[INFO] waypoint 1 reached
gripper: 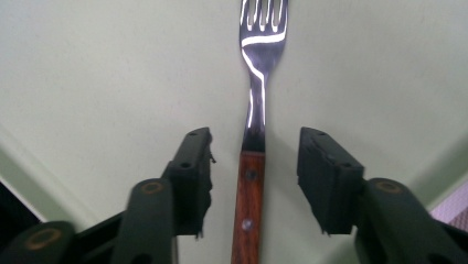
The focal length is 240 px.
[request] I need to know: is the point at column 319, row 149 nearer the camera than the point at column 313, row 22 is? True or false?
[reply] true
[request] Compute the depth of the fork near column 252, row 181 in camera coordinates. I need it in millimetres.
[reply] 113 millimeters
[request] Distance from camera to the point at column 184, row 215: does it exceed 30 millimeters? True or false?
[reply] true
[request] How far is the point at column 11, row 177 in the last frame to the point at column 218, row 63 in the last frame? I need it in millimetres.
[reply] 144 millimeters
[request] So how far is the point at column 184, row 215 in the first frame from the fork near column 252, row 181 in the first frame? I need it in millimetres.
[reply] 46 millimeters
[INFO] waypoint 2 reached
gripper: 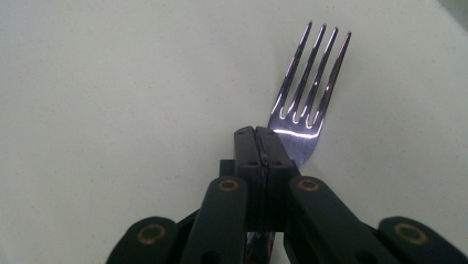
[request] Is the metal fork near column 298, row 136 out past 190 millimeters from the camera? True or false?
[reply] false
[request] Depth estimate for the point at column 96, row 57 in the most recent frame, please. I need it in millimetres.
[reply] 131 millimeters
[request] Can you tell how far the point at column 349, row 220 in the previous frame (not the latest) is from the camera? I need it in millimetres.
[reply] 72 millimeters
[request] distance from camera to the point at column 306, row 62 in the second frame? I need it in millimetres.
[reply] 122 millimeters
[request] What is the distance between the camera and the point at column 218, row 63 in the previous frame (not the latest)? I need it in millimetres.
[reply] 133 millimeters
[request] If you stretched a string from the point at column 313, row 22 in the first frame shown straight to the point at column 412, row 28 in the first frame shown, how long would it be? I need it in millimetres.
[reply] 48 millimeters
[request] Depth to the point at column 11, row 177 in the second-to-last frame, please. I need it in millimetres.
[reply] 145 millimeters
